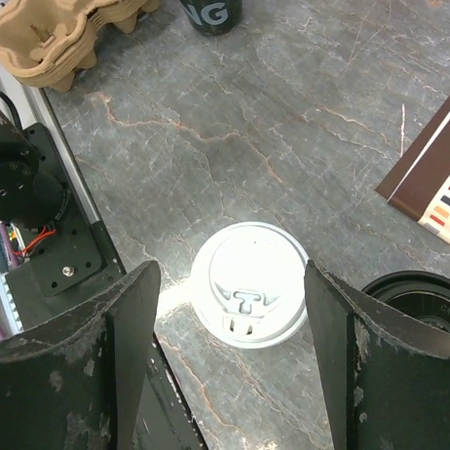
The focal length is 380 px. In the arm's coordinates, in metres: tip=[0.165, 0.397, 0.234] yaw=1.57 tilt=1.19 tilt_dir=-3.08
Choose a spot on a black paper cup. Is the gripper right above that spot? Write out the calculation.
Black paper cup: pixel (213, 4)
Where the gripper would land: (258, 300)
Offset right in the picture: about -0.042 m
Offset up in the picture: about 0.307 m
Picture right, in the arm's axes = (cos(yaw), sin(yaw)) = (cos(1.57), sin(1.57)) = (0.001, 1.000)
Picture up, in the arm's axes = (-sin(yaw), cos(yaw)) = (-1.000, 0.001)
Move = offset right * picture right + offset up * picture up = -0.042 * (0.001, 1.000) + 0.307 * (-1.000, 0.001) = (-0.307, -0.042) m
Goal = tip + move = (0.165, 0.397) + (-0.307, -0.042) = (-0.142, 0.355) m
Length of the move = sqrt((-0.307)^2 + (-0.042)^2) = 0.310 m
Lined up (within 0.02 m)? 0.310 >= 0.02, so no
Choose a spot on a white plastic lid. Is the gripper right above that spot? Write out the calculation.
White plastic lid: pixel (248, 269)
Where the gripper would land: (258, 300)
Offset right in the picture: about -0.006 m
Offset up in the picture: about 0.022 m
Picture right, in the arm's axes = (cos(yaw), sin(yaw)) = (cos(1.57), sin(1.57)) = (0.001, 1.000)
Picture up, in the arm's axes = (-sin(yaw), cos(yaw)) = (-1.000, 0.001)
Move = offset right * picture right + offset up * picture up = -0.006 * (0.001, 1.000) + 0.022 * (-1.000, 0.001) = (-0.022, -0.006) m
Goal = tip + move = (0.165, 0.397) + (-0.022, -0.006) = (0.143, 0.391) m
Length of the move = sqrt((-0.022)^2 + (-0.006)^2) = 0.023 m
Lined up (within 0.02 m)? 0.023 >= 0.02, so no
